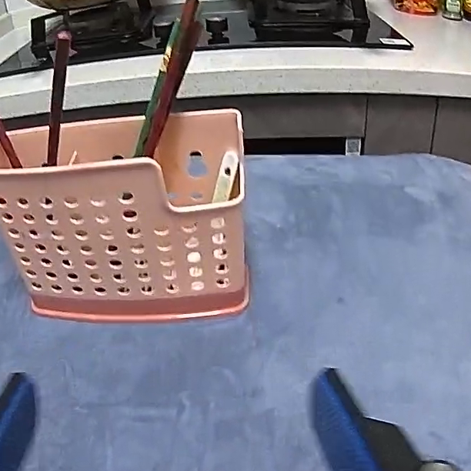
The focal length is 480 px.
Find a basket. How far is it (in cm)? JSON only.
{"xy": [108, 238], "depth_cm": 33.0}
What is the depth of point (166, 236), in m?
0.33
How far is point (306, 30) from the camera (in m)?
0.76
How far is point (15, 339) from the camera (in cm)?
38.3
